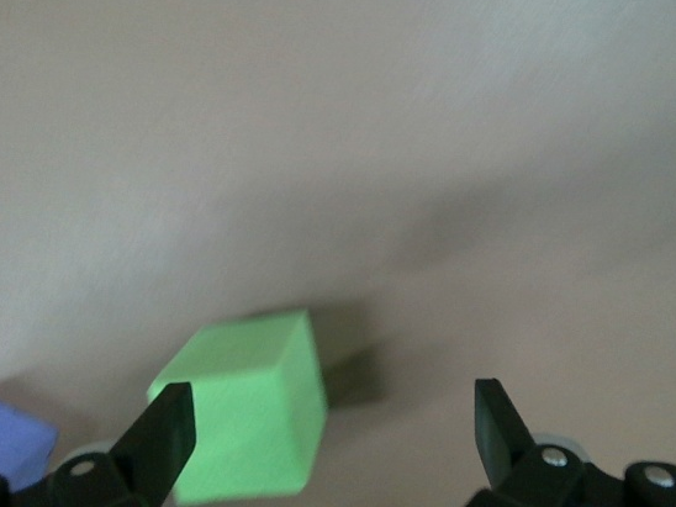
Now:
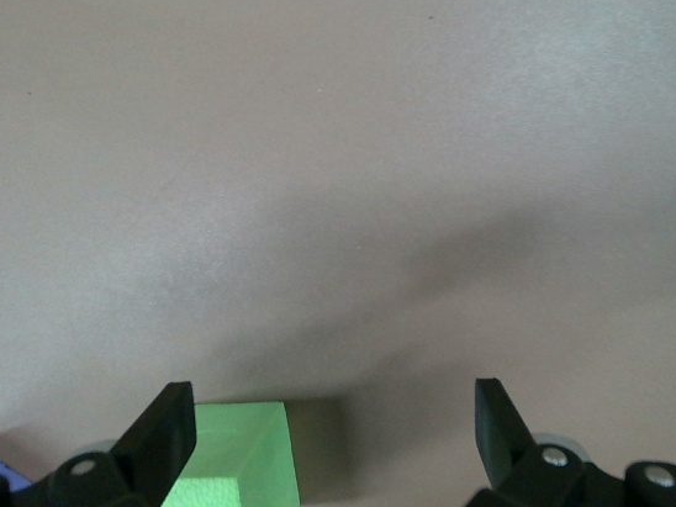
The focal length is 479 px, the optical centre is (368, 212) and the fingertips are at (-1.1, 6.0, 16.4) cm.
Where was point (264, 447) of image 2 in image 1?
[294, 352]
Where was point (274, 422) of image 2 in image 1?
[297, 334]
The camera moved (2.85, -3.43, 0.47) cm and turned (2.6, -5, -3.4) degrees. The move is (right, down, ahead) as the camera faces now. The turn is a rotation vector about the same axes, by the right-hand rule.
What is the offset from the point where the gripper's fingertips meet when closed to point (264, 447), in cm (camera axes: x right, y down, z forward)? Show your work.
In image 1: (294, 352)
Lens distortion: small
Corrected for the turn = (294, 352) rotated by (-2.6, 5, 3.4) degrees = (327, 371)
Shift in y = 371 − 447 = -76 px
Pixels from centre = 371 − 212 = 159 px
Depth = (focal length × move down − pixels from centre × move ahead) / shift = (479 × (-3.43) − 159 × 0.47) / (-76) = (-1642.97 − 74.73) / (-76) = -1717.7 / (-76) = 22.6 cm
Right of the camera = (x − centre x) × depth / focal length = (264 − 368) × 22.6 / 479 = -4.9 cm
Down from the camera = (y − centre y) × depth / focal length = (447 − 212) × 22.6 / 479 = 11.1 cm
From the fingertips = (right, down, depth) − fingertips = (-4.9, 11.1, 22.6) − (-1.1, 6.0, 16.4) = (-3.8, 5.1, 6.2) cm
Would closing now pinch that exact spot? no
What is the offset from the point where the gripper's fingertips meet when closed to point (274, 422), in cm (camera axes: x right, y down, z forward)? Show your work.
In image 1: (297, 334)
Lens distortion: small
Corrected for the turn = (297, 334) rotated by (-2.6, 5, 3.4) degrees = (331, 353)
Shift in y = 353 − 422 = -69 px
Pixels from centre = 353 − 212 = 141 px
Depth = (focal length × move down − pixels from centre × move ahead) / shift = (479 × (-3.43) − 141 × 0.47) / (-69) = (-1642.97 − 66.27) / (-69) = -1709.24 / (-69) = 24.8 cm
Right of the camera = (x − centre x) × depth / focal length = (274 − 368) × 24.8 / 479 = -4.9 cm
Down from the camera = (y − centre y) × depth / focal length = (422 − 212) × 24.8 / 479 = 10.9 cm
From the fingertips = (right, down, depth) − fingertips = (-4.9, 10.9, 24.8) − (-1.1, 6.0, 16.4) = (-3.8, 4.9, 8.4) cm
Would closing now pinch that exact spot? no
